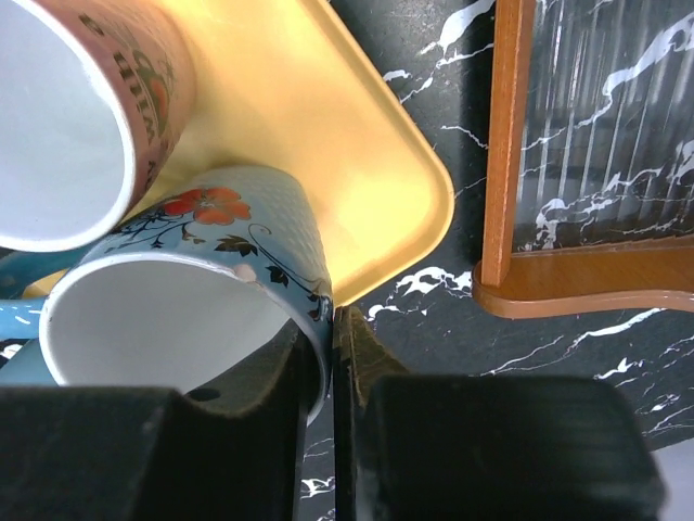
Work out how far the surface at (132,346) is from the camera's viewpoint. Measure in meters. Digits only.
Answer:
0.149
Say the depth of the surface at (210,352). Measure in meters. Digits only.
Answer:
0.171
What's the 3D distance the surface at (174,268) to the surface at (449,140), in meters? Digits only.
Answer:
0.131
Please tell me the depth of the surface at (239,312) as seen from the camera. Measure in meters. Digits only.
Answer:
0.183
